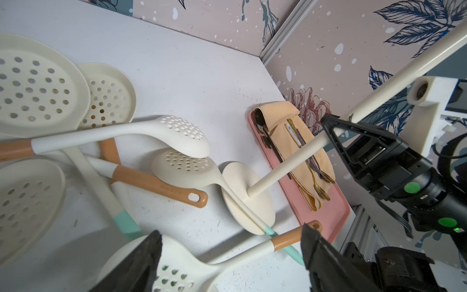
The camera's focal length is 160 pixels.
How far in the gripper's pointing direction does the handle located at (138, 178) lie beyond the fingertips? 10.5 cm
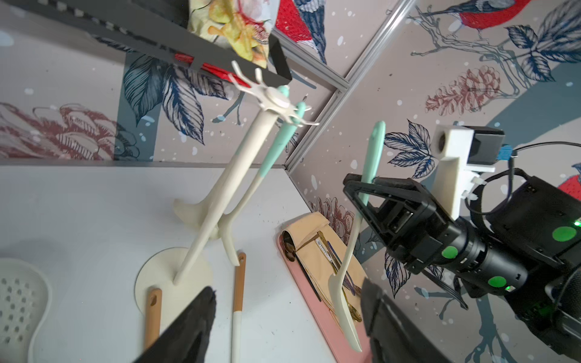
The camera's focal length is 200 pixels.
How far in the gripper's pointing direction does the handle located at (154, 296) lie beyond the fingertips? 16.9 cm
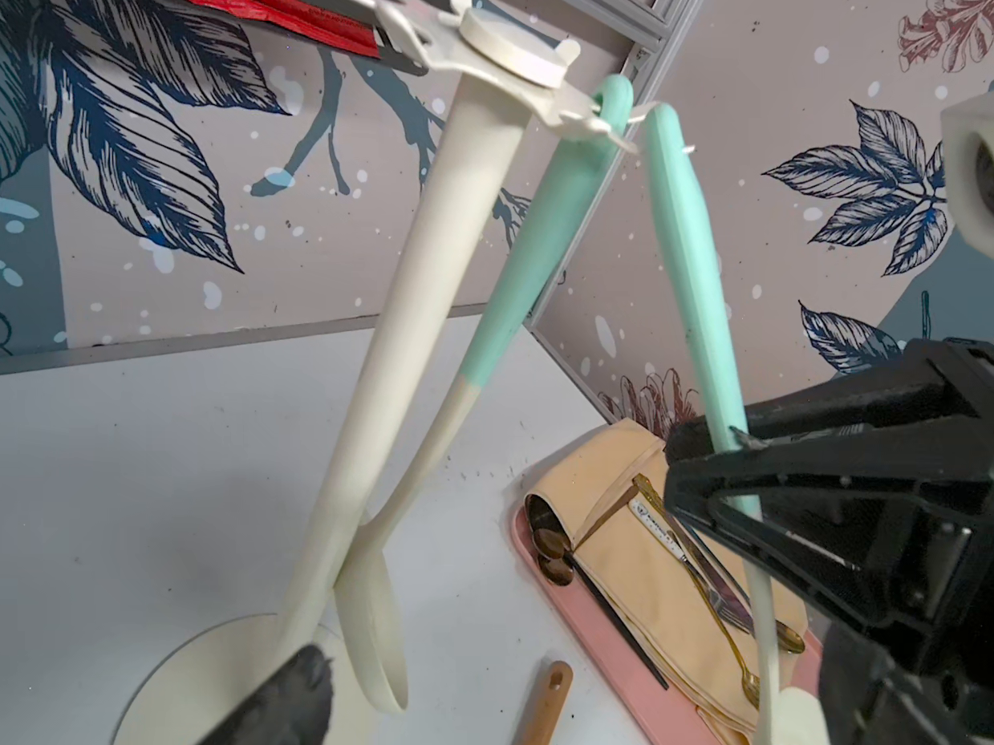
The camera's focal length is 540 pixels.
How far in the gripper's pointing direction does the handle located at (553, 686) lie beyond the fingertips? 21.8 cm
